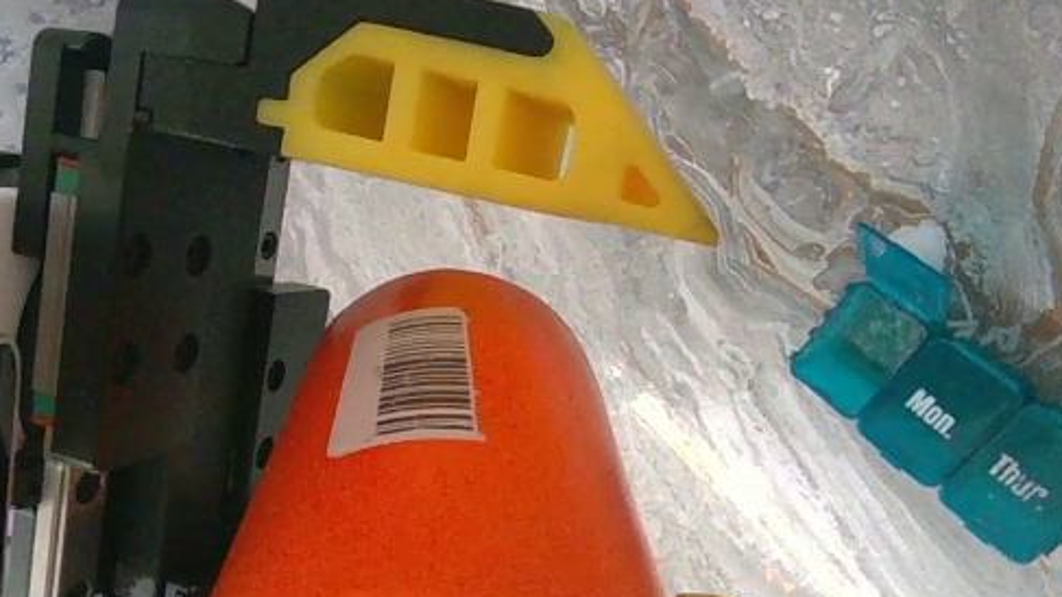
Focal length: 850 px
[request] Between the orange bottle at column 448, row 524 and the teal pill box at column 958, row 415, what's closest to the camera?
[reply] The orange bottle.
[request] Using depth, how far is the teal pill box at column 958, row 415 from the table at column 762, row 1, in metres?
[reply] About 0.156 m.
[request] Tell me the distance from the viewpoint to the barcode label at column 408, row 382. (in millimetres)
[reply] About 111 mm.
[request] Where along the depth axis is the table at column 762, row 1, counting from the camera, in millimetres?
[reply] About 300 mm.
